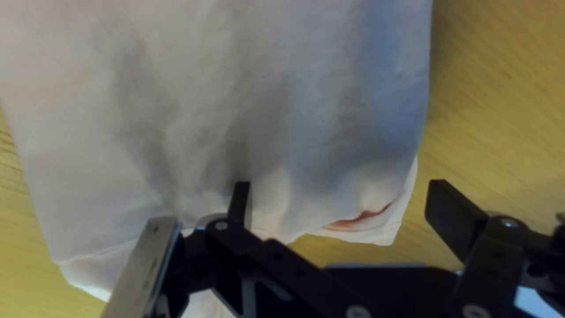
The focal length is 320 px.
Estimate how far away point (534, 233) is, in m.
0.12
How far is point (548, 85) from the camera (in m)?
0.20
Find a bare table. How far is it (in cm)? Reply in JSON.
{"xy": [499, 111], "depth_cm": 20.6}
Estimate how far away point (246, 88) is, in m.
0.15
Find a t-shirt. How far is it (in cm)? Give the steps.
Location: (198, 111)
Edge pixels: (16, 150), (417, 150)
Size in the image = 417 - 16 = 401 px
Actual size ≈ 19.3 cm
Depth = focal length * actual size / size in the image = 320 * 19.3 / 401 = 15.4 cm
